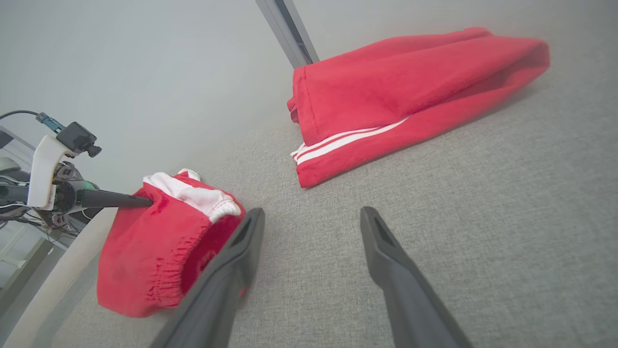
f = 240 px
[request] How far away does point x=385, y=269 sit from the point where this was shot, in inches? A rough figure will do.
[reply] Approximately 3 inches
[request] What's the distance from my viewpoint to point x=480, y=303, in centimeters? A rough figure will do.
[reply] Approximately 11 centimeters
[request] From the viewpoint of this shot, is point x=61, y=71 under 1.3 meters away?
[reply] Yep
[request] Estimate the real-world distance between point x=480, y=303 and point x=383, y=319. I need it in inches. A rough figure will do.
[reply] Approximately 2 inches
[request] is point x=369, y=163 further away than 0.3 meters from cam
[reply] Nope
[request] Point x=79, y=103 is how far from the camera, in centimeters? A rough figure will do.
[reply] Approximately 67 centimeters
